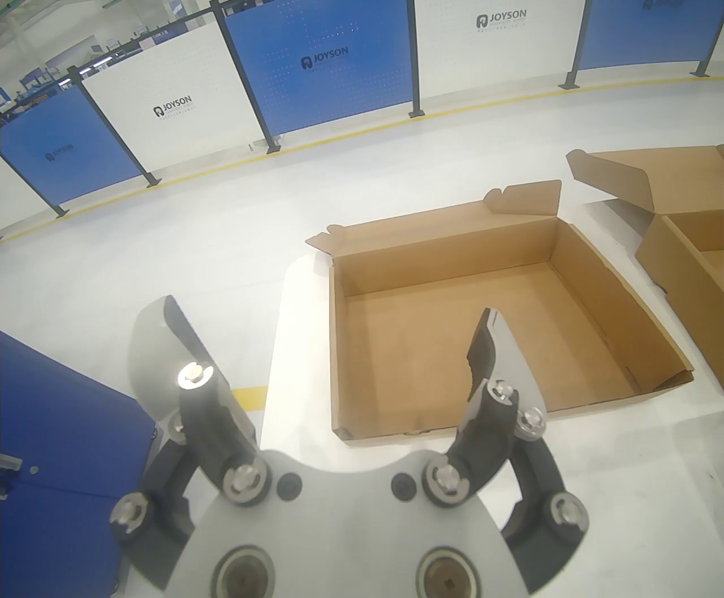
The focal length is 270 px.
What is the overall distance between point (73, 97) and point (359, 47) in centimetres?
263.0

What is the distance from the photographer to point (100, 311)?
1726mm

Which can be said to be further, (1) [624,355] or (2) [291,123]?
(2) [291,123]

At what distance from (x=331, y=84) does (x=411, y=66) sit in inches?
28.95

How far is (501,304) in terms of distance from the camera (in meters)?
0.354

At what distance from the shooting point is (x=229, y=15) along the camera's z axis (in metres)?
1.922

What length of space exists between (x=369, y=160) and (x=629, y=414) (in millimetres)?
2358

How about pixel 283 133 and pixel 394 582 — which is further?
pixel 283 133

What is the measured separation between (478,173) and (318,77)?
5.575 ft

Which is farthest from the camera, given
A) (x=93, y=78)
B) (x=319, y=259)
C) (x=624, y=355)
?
(x=93, y=78)

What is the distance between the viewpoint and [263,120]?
258.4cm

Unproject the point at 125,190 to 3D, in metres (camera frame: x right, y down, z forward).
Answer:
(-2.621, -1.260, 2.998)

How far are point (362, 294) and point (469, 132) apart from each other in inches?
97.18

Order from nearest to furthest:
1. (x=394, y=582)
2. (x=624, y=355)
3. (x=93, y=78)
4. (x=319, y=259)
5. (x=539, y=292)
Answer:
(x=394, y=582)
(x=624, y=355)
(x=539, y=292)
(x=319, y=259)
(x=93, y=78)

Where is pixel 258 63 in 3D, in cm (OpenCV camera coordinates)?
(-79.6, -201.9, 221.2)

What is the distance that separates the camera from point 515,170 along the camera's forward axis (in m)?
1.763

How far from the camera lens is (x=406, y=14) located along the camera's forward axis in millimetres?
2008

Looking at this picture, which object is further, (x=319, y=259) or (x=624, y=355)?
(x=319, y=259)

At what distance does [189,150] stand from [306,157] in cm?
133.4

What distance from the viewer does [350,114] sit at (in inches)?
103.24

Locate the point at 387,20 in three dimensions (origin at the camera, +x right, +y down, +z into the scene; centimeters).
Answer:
(28.7, -223.9, 203.7)

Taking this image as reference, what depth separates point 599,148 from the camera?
5.724 feet

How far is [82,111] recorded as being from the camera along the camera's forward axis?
2.297 meters
